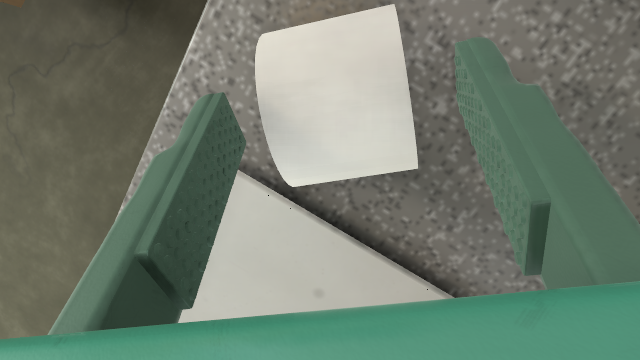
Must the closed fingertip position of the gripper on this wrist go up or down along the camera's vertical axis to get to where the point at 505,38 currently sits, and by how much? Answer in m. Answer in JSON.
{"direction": "up", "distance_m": 0.035}

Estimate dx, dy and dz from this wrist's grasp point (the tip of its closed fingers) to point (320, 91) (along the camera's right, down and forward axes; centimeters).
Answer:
(-0.7, 0.0, 0.5)

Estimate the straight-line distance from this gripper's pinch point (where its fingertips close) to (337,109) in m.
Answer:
0.008

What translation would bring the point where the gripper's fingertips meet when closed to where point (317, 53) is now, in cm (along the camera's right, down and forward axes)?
(-0.8, -1.5, 0.7)

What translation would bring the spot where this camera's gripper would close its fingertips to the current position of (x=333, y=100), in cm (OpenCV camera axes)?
(-0.2, 0.3, 0.4)

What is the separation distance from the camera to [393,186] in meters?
0.223

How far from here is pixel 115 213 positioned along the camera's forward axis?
1200 millimetres

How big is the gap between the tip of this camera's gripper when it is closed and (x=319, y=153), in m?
0.026

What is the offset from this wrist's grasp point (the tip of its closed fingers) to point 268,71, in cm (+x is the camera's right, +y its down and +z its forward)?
(-2.6, -0.9, 1.0)

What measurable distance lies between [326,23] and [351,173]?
0.059 metres

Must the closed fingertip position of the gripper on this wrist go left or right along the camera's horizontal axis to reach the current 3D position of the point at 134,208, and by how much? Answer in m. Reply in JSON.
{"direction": "left", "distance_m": 0.051}

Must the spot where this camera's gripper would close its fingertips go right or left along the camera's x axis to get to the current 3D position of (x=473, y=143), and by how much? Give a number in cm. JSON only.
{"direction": "right", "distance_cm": 3.6}

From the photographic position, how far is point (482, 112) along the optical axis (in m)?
0.100

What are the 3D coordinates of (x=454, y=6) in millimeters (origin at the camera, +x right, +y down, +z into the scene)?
(63, -81, 192)

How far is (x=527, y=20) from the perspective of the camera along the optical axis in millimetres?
190

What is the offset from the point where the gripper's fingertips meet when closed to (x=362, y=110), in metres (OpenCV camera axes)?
(0.008, 0.006, 0.003)

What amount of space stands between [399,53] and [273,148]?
0.186 ft

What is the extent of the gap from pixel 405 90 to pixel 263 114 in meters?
0.052

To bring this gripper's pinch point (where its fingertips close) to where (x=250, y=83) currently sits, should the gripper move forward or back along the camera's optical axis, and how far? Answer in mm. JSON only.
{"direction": "forward", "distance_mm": 75}

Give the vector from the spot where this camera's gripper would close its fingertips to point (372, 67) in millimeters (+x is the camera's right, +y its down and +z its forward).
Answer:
(11, -8, 1)
